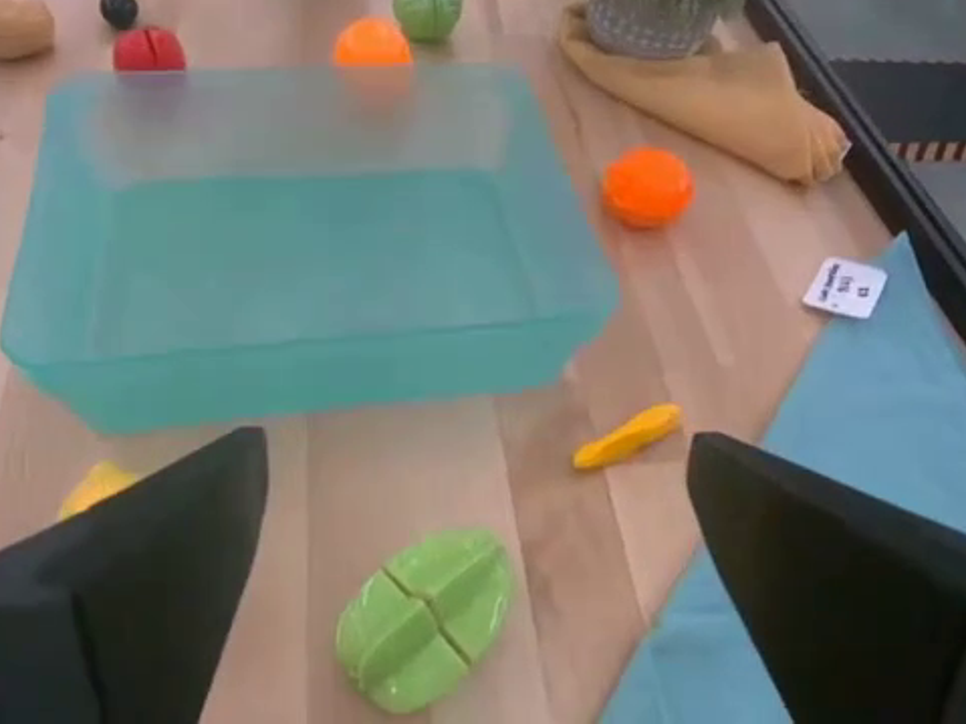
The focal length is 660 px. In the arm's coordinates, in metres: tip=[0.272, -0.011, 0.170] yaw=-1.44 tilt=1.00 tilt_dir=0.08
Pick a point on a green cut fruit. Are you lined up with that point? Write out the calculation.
Green cut fruit: at (426, 614)
Spot straight below the gripper: (421, 661)
Gap right in the image ≈ 0.001 m
Gap up in the image ≈ 0.015 m
Image right, in the arm's axes = (cos(yaw), sin(yaw)) = (cos(-1.44), sin(-1.44)) = (0.130, -0.991)
Image up, in the arm's axes = (-sin(yaw), cos(yaw)) = (0.991, 0.130)
Move = gap right × image right + gap up × image up = 0.001 × (0.130, -0.991) + 0.015 × (0.991, 0.130) = (0.015, 0.001) m
New position = tip + move = (0.272, -0.011) + (0.015, 0.001) = (0.287, -0.010) m
Distance to move = √(0.015² + 0.001²) = 0.015 m
Lined up (within 0.02 m)? 0.015 < 0.02, so yes
